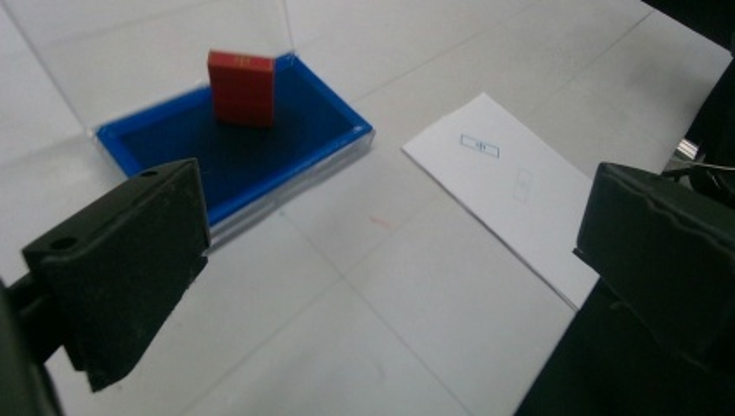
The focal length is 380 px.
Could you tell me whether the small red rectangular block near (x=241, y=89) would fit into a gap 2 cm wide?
No.
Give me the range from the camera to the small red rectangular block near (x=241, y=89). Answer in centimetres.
Roughly 20.0 cm.
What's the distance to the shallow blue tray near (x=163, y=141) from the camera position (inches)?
Roughly 8.1 in.
